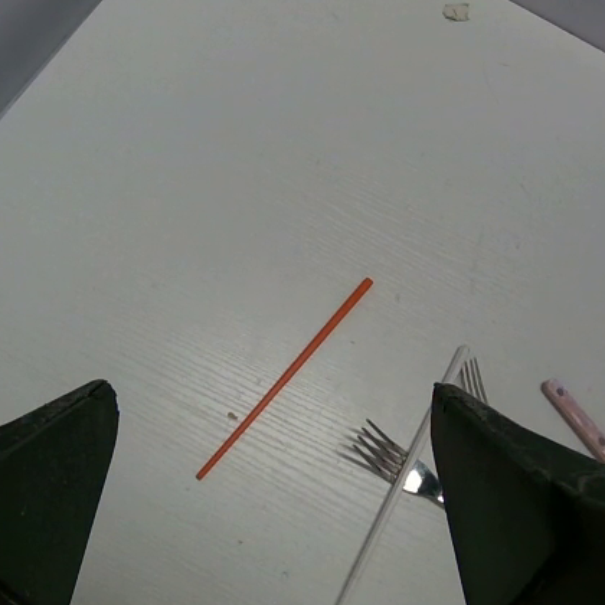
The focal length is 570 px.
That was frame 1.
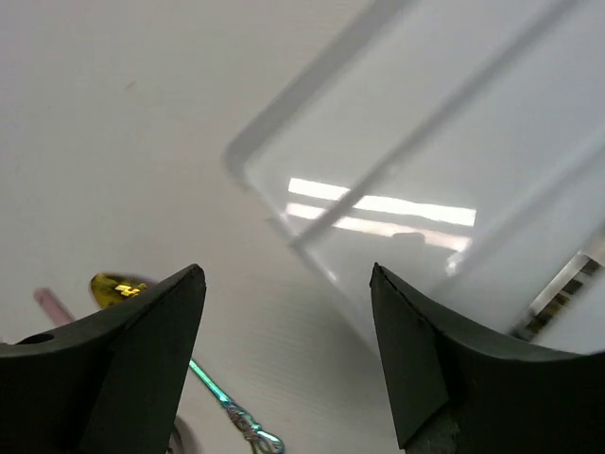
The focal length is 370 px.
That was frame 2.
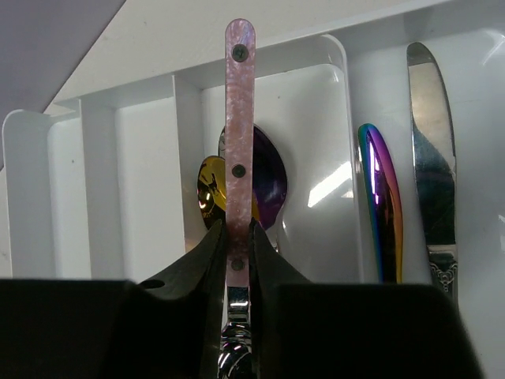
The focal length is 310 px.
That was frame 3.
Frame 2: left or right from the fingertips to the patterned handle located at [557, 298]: Right
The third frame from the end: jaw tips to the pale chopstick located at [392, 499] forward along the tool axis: 2.8 in
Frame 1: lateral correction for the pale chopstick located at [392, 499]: Right
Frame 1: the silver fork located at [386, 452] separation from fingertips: 10.2 in
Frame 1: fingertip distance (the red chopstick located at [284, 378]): 9.5 in
